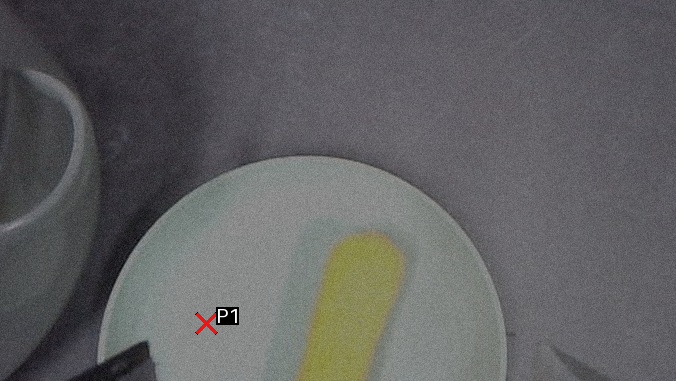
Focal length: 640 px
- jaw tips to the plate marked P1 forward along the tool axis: 18.7 cm
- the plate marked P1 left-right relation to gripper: left
